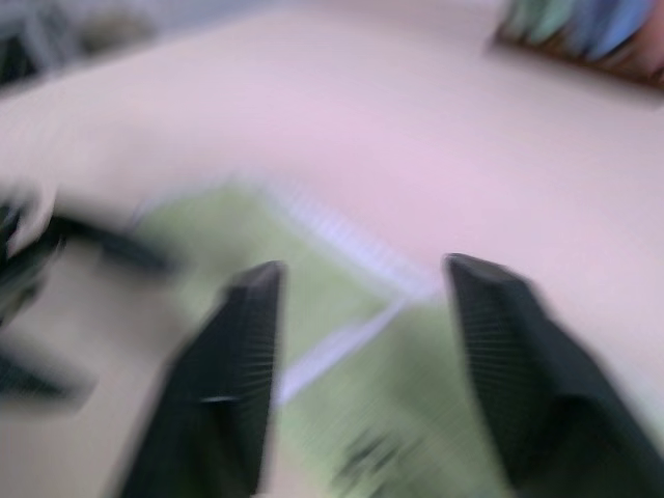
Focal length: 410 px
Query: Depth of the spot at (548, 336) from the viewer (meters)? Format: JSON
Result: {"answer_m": 0.067}
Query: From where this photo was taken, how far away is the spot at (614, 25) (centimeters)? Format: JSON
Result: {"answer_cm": 38.1}
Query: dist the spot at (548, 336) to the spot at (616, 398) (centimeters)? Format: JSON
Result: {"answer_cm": 1.3}
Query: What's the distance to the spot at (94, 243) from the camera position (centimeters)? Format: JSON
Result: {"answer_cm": 19.9}
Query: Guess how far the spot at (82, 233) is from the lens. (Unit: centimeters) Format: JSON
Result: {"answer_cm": 20.6}
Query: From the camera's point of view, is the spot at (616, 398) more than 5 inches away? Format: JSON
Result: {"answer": false}
